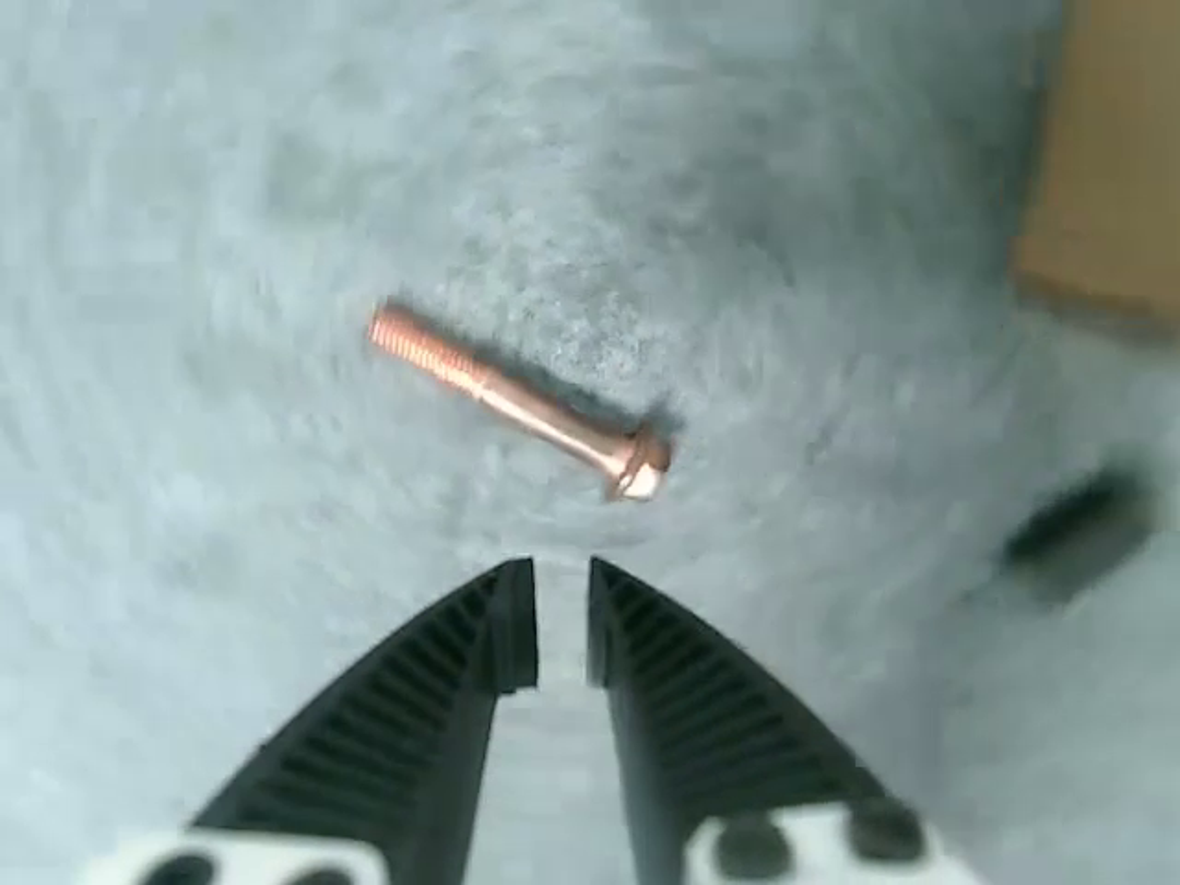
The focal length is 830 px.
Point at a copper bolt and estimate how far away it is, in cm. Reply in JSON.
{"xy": [515, 404], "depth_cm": 19.6}
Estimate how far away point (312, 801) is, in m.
0.082
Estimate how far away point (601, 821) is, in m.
0.239
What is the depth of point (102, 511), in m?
0.206
